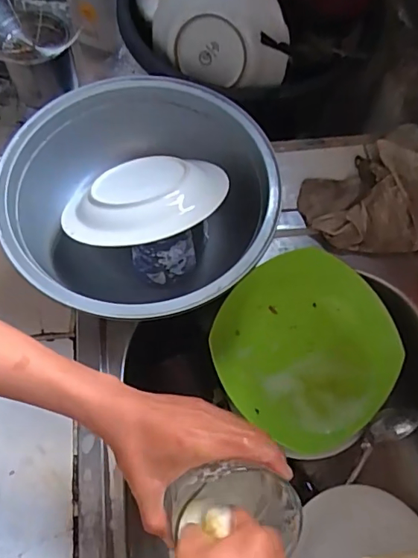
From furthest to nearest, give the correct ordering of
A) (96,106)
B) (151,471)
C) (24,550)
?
1. (96,106)
2. (24,550)
3. (151,471)

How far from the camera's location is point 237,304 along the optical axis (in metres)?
0.588

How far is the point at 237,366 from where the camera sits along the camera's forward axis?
1.865ft

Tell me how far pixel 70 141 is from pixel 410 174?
427 mm

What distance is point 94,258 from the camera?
22.76 inches

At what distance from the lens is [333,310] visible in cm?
60.5

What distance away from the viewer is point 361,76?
0.823 metres

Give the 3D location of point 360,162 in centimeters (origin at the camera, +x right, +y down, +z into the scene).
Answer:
(20.6, -15.9, 66.1)

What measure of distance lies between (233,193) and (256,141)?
0.328 ft

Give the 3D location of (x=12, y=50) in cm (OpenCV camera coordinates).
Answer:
(-36.4, -42.2, 86.7)

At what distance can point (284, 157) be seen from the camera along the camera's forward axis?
26.02 inches

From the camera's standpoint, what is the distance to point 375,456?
635mm

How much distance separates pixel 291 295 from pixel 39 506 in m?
0.368

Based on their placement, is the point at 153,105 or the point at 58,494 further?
the point at 153,105

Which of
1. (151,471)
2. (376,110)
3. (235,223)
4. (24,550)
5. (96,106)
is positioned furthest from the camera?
(376,110)

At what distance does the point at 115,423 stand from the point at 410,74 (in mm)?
693

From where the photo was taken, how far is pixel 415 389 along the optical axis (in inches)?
23.94

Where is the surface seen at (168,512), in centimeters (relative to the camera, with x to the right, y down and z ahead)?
(-3.2, 18.0, 37.4)

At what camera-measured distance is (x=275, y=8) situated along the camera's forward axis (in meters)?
0.631

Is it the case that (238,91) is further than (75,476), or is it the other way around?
(238,91)

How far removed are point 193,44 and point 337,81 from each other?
22.8cm

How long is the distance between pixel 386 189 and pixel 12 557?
583 mm

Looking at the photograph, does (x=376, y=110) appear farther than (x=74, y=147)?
Yes
